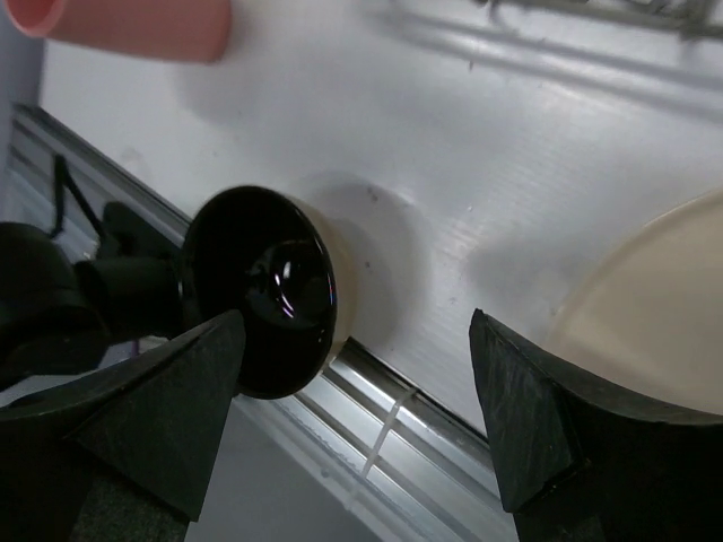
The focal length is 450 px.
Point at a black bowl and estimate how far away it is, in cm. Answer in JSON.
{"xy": [257, 259], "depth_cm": 27.5}
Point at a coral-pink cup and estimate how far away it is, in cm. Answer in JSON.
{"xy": [156, 28], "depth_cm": 25.4}
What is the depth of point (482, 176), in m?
0.220
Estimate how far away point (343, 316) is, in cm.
22.4
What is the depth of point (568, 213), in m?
0.201
